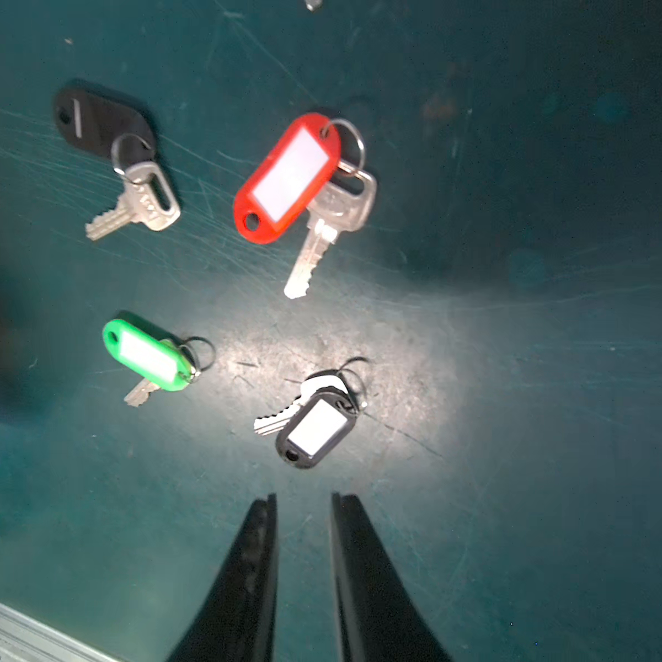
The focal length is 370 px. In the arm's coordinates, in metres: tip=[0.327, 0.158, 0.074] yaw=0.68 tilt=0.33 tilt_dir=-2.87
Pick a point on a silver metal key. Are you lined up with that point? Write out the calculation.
Silver metal key: pixel (269, 423)
Going straight down, the gripper lands at: (358, 393)
Error right in the image ≈ -0.041 m
Error up in the image ≈ -0.024 m
Image right, in the arm's axes = (cos(yaw), sin(yaw)) = (cos(0.68), sin(0.68)) = (0.778, 0.629)
Image up, in the arm's axes = (-sin(yaw), cos(yaw)) = (-0.629, 0.778)
Move = error right × image right + error up × image up = -0.041 × (0.778, 0.629) + (-0.024) × (-0.629, 0.778) = (-0.017, -0.044) m
Target = tip + move = (0.327, 0.158) + (-0.017, -0.044) = (0.310, 0.114) m
Distance to move = √((-0.017)² + (-0.044)²) = 0.047 m
Lined up (within 0.02 m)? 0.047 ≥ 0.02, so no
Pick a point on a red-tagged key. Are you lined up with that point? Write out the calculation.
Red-tagged key: pixel (298, 166)
Going straight down, the gripper lands at: (358, 393)
Error right in the image ≈ -0.024 m
Error up in the image ≈ 0.082 m
Image right, in the arm's axes = (cos(yaw), sin(yaw)) = (cos(0.68), sin(0.68)) = (0.778, 0.629)
Image up, in the arm's axes = (-sin(yaw), cos(yaw)) = (-0.629, 0.778)
Move = error right × image right + error up × image up = -0.024 × (0.778, 0.629) + 0.082 × (-0.629, 0.778) = (-0.070, 0.049) m
Target = tip + move = (0.327, 0.158) + (-0.070, 0.049) = (0.257, 0.207) m
Distance to move = √((-0.070)² + 0.049²) = 0.085 m
Lined up (within 0.02 m)? 0.085 ≥ 0.02, so no
